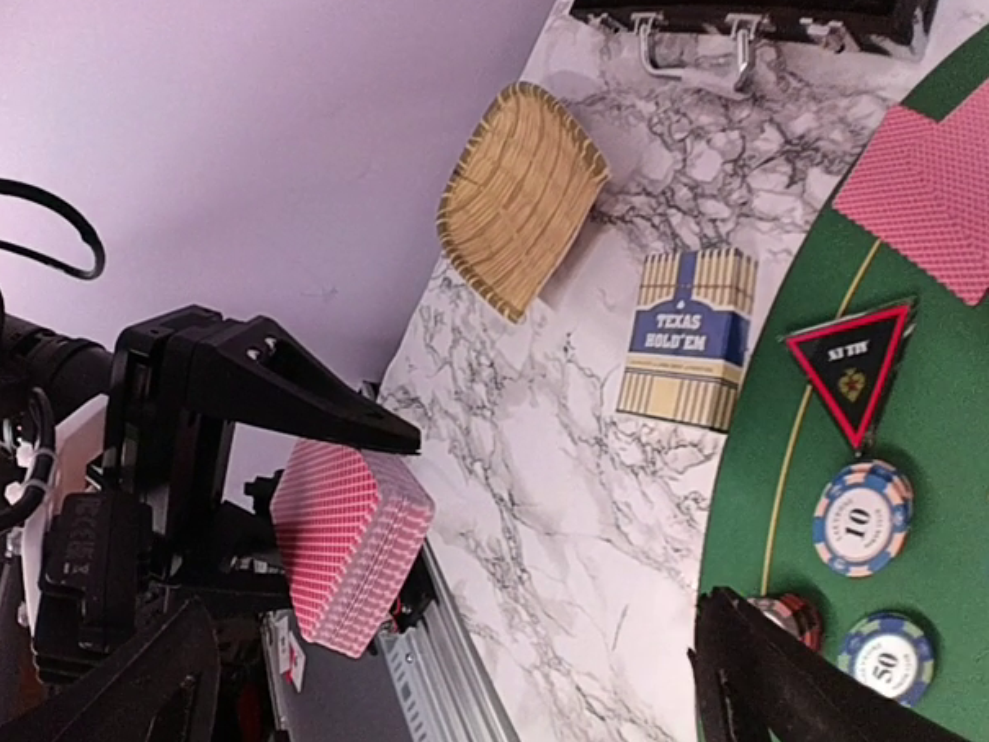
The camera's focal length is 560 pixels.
how much to move the arm left or right and up or down so it lines up with the red-edged triangle
163mm right, then 2mm up
The red-edged triangle: still ahead of the fingertips after they advance 81mm in the direction they face?
Yes
